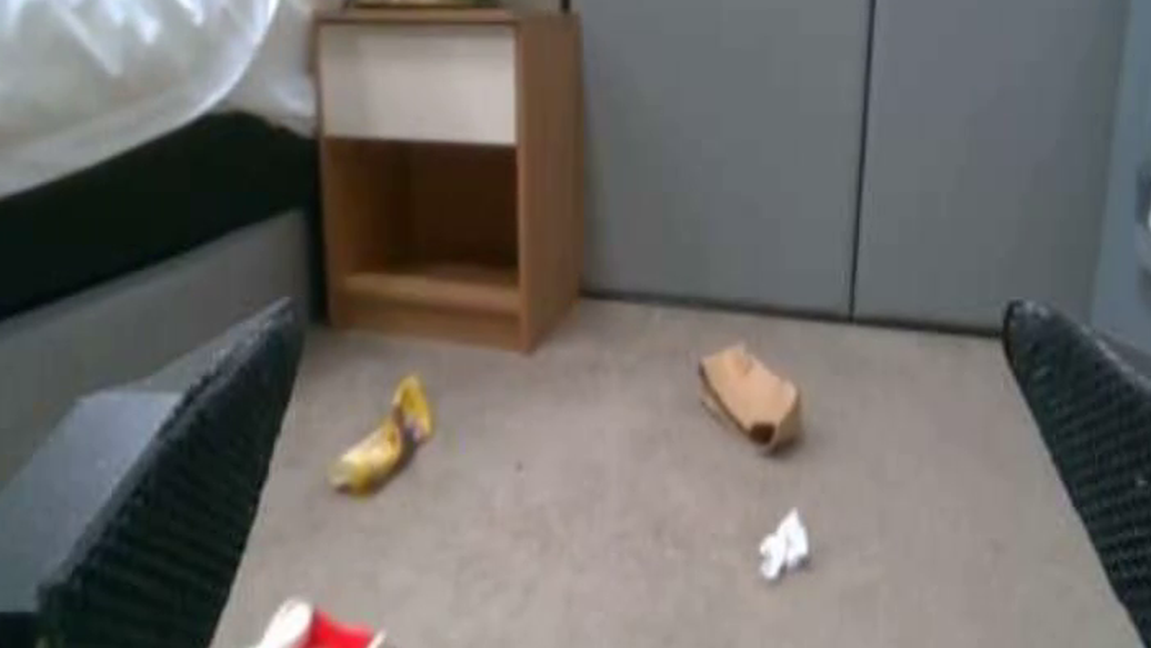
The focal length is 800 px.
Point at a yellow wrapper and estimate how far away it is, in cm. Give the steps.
Pixel: (405, 430)
Edges: (347, 491), (426, 397)
Apparent size = sqrt((426 - 347)^2 + (491 - 397)^2) = 123 px
True size ≈ 15.5 cm
Distance = focal length * true size / apparent size = 800 * 15.5 / 123 = 100.8 cm
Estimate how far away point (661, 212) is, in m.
1.580
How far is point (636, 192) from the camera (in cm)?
158.4
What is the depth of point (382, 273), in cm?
152.2
